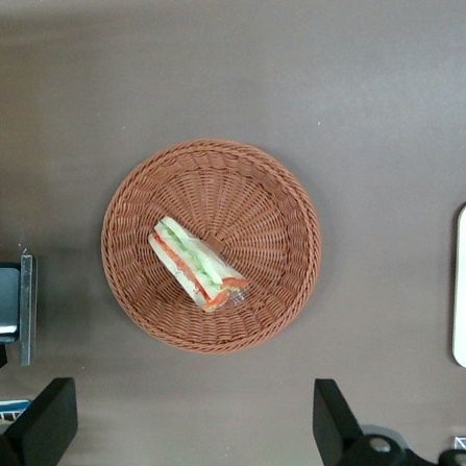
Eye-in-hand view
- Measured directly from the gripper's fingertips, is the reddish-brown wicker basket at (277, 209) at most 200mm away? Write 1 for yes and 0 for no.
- 0
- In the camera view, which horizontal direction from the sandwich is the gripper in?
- Right
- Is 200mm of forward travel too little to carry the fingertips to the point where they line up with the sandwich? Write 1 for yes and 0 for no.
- 1
